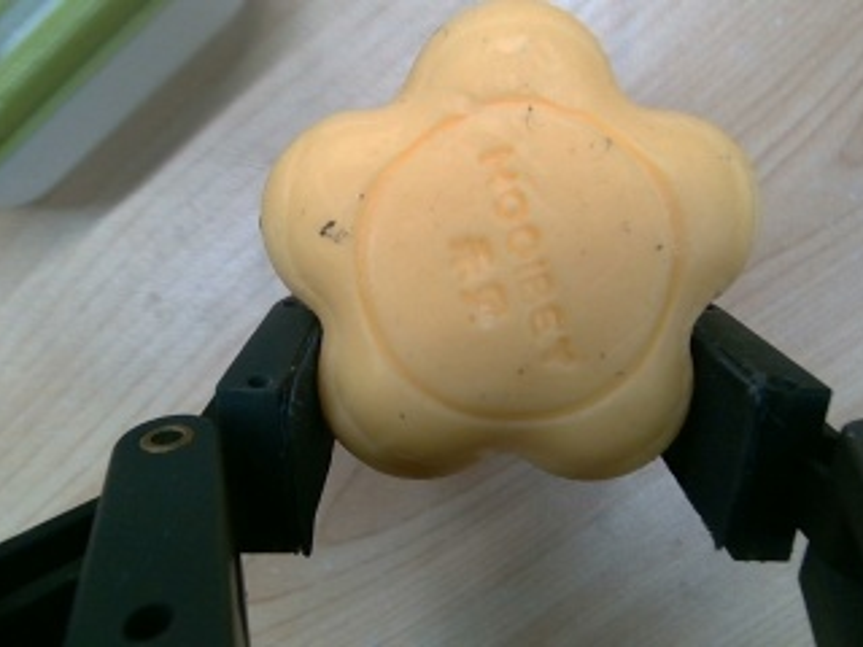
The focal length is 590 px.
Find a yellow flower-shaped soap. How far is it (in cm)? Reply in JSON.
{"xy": [508, 222], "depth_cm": 5.8}
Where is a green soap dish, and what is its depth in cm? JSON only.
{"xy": [4, 79], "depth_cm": 10.1}
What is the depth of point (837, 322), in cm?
13.1
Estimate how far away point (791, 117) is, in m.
0.127
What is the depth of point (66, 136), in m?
0.120
